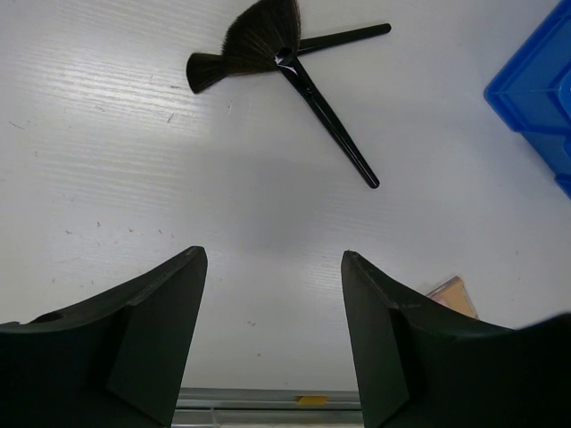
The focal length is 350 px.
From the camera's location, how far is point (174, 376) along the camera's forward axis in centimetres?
11.3

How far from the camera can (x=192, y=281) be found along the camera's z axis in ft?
0.433

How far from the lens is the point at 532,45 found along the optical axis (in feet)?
1.011

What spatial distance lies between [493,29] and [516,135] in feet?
0.342

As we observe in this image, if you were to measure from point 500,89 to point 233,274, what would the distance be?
0.978 ft

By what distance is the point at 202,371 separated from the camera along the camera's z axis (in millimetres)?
366

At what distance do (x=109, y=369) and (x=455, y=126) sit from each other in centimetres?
35.0

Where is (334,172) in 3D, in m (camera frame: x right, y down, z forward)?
(0.045, -0.042, 0.327)

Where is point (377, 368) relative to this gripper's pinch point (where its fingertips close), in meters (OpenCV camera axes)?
(0.029, 0.022, -0.061)

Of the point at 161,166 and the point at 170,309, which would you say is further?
the point at 161,166

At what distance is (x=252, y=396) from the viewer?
39.0 cm

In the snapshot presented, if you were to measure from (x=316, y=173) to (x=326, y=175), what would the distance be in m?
0.011

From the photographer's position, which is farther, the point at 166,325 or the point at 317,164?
the point at 317,164

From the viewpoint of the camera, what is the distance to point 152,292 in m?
0.094

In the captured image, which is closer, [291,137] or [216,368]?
[291,137]

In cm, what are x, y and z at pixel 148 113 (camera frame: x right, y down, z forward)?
(-11.2, -8.5, 28.5)

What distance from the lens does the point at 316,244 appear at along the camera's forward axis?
345 mm

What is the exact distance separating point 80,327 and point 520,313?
19.24 inches

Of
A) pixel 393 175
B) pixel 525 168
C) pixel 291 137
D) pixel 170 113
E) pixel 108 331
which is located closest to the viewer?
pixel 108 331

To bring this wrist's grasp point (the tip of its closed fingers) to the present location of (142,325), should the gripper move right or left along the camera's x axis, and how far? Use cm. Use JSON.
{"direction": "left", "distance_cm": 3.0}

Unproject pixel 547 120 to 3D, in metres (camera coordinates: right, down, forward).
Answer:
(0.222, -0.082, 0.294)

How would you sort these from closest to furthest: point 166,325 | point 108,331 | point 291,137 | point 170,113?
1. point 108,331
2. point 166,325
3. point 170,113
4. point 291,137

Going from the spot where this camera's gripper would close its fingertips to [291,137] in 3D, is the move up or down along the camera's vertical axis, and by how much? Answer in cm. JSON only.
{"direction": "up", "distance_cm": 8.7}

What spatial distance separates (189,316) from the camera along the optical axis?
0.422 ft

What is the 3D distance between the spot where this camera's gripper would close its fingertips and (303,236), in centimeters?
19.3

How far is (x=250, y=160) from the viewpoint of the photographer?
0.311 metres

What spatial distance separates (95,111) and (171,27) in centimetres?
9.0
